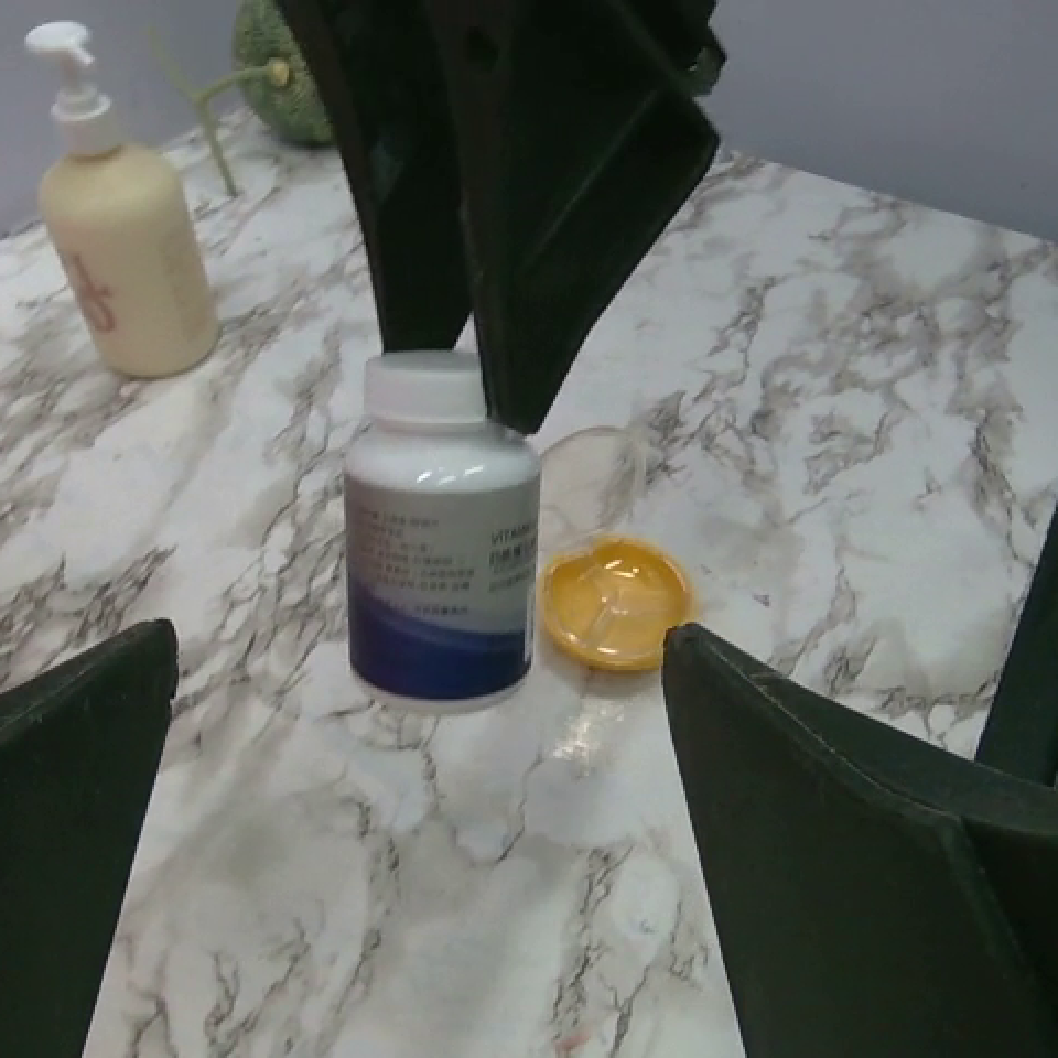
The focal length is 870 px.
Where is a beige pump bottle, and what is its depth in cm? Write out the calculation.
Pixel: (122, 232)
Edge pixels: (42, 221), (176, 176)
Size in the image = sqrt((176 - 42)**2 + (221 - 176)**2) = 141 px
True size ~ 7.5 cm
Depth = focal length * true size / size in the image = 870 * 7.5 / 141 = 46.3 cm
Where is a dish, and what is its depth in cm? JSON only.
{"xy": [618, 602], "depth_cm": 41.8}
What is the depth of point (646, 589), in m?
0.42
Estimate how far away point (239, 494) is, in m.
0.48
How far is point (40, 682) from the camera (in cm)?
11.5
